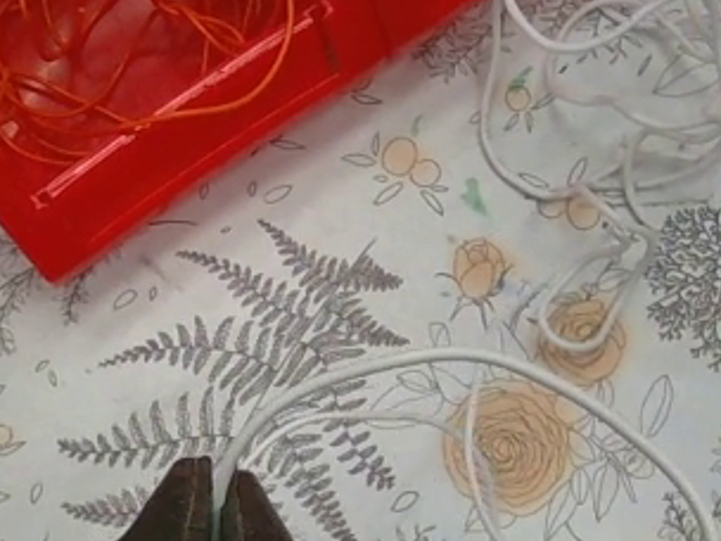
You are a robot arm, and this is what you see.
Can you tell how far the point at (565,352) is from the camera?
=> 30.4 cm
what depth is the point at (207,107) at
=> 25.3 cm
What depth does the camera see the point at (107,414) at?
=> 28.4 cm
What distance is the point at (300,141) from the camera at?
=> 30.8 cm
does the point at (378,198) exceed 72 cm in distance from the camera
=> no
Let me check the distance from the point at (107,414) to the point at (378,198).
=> 11.1 cm
